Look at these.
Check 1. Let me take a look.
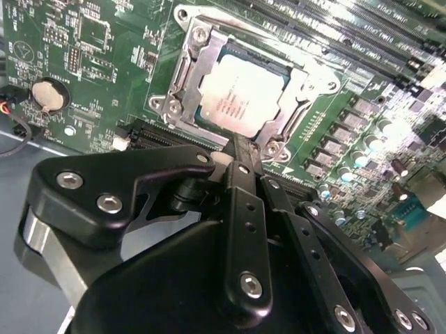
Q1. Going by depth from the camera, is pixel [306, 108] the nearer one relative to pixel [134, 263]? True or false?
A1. false

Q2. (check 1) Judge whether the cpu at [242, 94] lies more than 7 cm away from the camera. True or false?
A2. true

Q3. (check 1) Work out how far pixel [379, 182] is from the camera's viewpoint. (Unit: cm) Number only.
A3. 20.3

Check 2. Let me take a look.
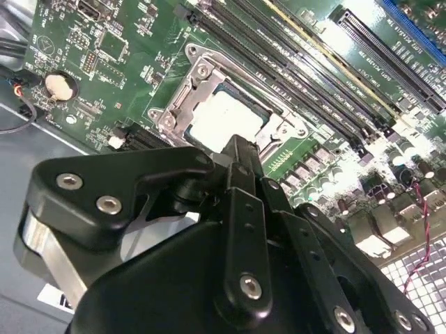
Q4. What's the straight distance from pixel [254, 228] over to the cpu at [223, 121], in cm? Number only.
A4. 12.5

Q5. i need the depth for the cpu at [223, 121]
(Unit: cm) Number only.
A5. 19.7

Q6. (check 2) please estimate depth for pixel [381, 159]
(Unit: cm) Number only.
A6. 20.6

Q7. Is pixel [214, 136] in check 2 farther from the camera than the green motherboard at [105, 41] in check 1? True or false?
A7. true

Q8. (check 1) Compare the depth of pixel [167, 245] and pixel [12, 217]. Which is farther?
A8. pixel [12, 217]

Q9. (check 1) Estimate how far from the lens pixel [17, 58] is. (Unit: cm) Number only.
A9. 17.2

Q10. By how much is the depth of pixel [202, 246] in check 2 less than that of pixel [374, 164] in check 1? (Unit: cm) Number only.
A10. 11.7

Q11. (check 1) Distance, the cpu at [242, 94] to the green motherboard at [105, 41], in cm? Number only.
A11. 8.7

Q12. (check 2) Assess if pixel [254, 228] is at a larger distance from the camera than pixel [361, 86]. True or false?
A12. false

